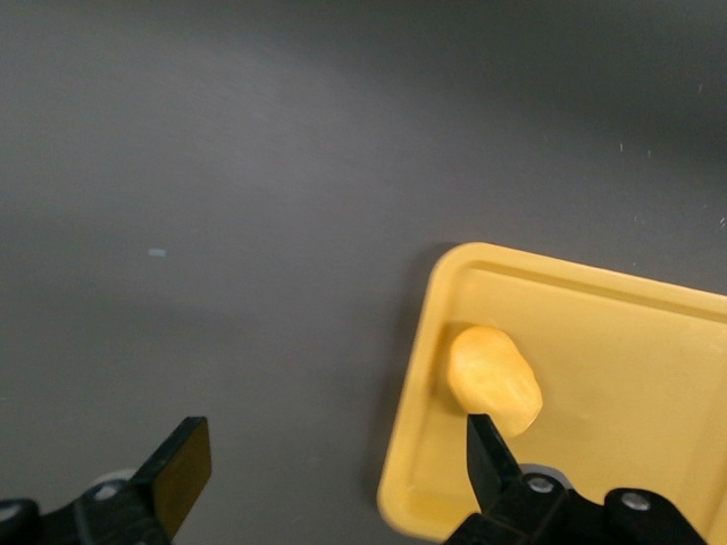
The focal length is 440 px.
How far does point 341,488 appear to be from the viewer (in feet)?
1.358

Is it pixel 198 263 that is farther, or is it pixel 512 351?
pixel 198 263

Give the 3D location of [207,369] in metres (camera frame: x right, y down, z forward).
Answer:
(-0.147, 0.085, 0.404)

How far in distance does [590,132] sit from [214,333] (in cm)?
36.5

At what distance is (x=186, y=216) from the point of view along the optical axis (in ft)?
1.260

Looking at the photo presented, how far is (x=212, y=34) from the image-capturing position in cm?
36.1

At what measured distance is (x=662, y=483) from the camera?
0.391 metres

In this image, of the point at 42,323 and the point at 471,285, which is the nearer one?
the point at 471,285

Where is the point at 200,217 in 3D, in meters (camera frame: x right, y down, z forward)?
(-0.145, -0.052, 0.384)

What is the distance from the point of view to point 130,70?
1.210ft

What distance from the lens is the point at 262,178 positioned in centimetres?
37.6

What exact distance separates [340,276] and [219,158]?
144mm

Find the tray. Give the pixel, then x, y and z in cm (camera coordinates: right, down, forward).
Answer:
[636, 341], at (23.1, 5.5, 37.4)

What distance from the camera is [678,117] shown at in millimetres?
352

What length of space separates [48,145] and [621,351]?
0.529 metres

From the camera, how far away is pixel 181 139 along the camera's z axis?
375 millimetres

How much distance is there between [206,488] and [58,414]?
0.158m

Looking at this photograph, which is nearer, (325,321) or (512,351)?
(512,351)
